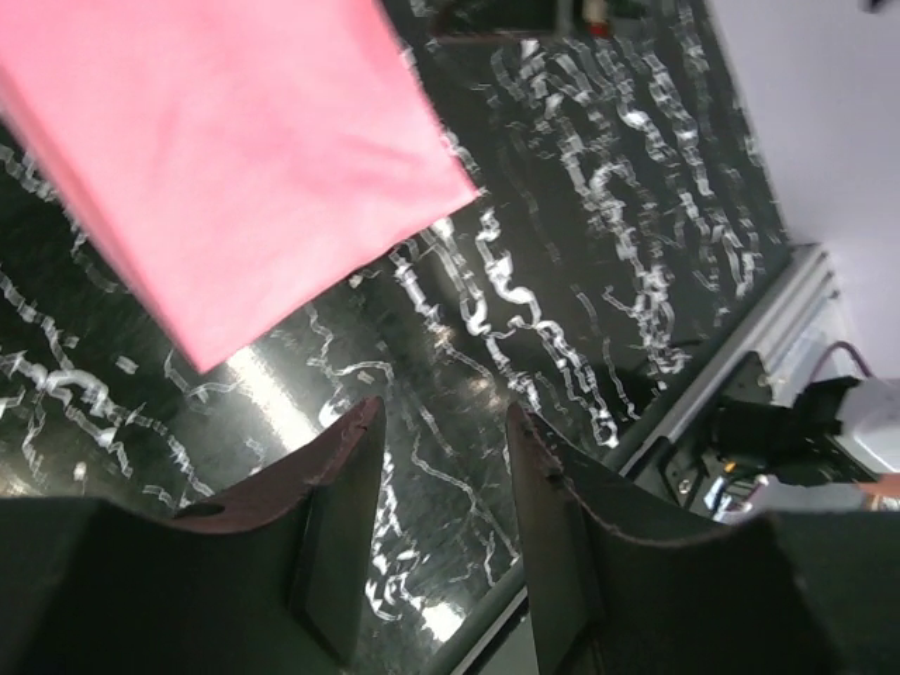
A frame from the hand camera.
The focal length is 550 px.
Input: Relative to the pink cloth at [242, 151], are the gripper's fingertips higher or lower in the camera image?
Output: lower
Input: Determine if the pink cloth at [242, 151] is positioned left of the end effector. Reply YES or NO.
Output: YES
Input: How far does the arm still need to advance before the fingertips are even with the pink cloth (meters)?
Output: 0.195
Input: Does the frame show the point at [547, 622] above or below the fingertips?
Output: below
